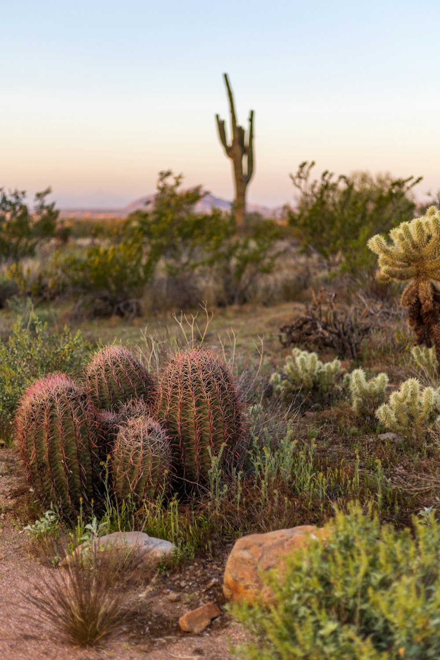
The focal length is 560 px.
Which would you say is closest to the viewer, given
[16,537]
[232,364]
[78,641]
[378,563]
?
[378,563]

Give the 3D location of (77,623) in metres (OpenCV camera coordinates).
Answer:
(-0.65, 1.33, 2.56)

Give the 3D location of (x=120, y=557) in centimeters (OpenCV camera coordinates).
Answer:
(-53, 122, 301)

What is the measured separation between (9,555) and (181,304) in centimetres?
873

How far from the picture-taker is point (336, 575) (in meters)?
2.06

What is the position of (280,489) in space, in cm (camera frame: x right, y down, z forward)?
(39, 103, 364)

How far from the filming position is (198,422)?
366 cm

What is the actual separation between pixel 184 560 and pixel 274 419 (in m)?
1.75

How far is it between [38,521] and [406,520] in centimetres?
226

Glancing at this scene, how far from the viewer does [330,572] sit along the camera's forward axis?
2104mm

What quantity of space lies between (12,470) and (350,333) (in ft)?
14.8

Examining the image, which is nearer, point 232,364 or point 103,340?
point 232,364

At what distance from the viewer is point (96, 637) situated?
8.45ft

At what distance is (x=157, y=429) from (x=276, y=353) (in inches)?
177

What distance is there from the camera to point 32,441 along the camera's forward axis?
3557 millimetres

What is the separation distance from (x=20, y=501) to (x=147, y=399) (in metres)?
1.10

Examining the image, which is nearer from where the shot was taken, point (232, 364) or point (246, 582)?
point (246, 582)

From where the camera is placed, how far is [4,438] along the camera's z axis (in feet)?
16.5

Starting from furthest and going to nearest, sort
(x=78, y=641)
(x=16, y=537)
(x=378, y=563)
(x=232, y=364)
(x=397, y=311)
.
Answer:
(x=397, y=311), (x=232, y=364), (x=16, y=537), (x=78, y=641), (x=378, y=563)

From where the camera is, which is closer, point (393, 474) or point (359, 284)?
point (393, 474)

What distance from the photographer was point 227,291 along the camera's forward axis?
41.1 feet

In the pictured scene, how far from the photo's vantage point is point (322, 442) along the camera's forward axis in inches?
185

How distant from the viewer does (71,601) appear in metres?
2.63
